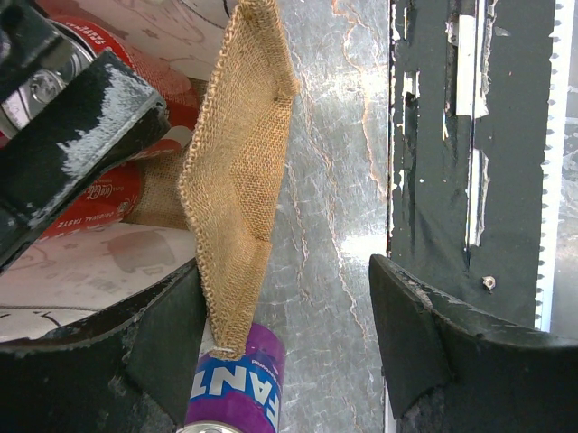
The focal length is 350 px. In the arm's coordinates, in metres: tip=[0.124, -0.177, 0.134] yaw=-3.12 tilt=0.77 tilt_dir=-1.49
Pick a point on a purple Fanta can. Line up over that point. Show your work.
Purple Fanta can: at (236, 394)
Going straight down, the gripper lands at: (299, 223)
Offset right in the picture ≈ -0.031 m
Offset up in the picture ≈ -0.079 m
Picture right, in the arm's axes = (cos(yaw), sin(yaw)) = (cos(-3.12), sin(-3.12)) = (-1.000, -0.022)
Picture up, in the arm's axes = (-sin(yaw), cos(yaw)) = (0.022, -1.000)
Move = offset right × picture right + offset up × picture up = -0.031 × (-1.000, -0.022) + (-0.079) × (0.022, -1.000) = (0.029, 0.080) m
Goal = tip + move = (0.124, -0.177) + (0.029, 0.080) = (0.153, -0.097) m
Distance to move = √(0.029² + 0.080²) = 0.085 m
Lined up to begin with (within 0.02 m)? 0.085 ≥ 0.02, so no
